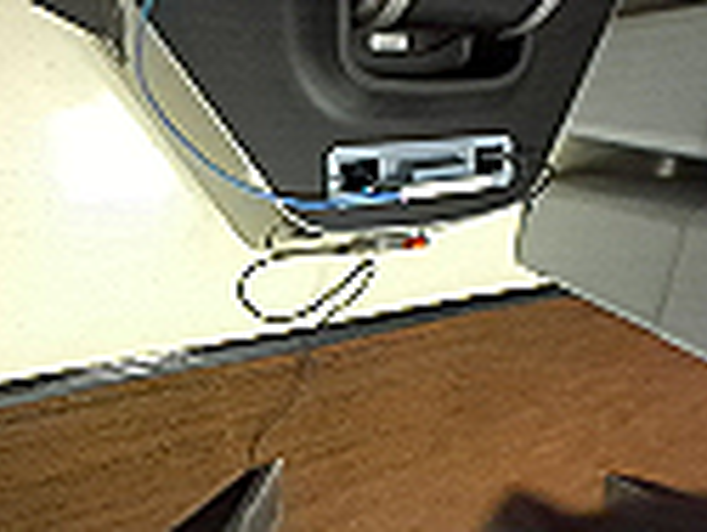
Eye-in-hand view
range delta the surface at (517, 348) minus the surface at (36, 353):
48 centimetres
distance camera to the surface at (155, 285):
78 centimetres
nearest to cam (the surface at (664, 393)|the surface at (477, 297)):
the surface at (477, 297)
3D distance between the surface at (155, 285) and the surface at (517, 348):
83 centimetres
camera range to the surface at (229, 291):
84 centimetres
